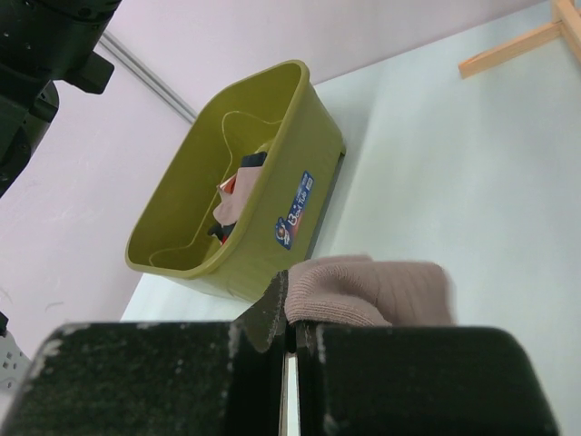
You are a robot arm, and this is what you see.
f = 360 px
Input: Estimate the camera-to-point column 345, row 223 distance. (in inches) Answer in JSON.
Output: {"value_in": 21.2}
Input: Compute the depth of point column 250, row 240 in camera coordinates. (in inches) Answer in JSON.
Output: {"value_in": 17.5}
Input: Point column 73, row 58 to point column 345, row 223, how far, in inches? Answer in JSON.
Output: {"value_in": 16.0}
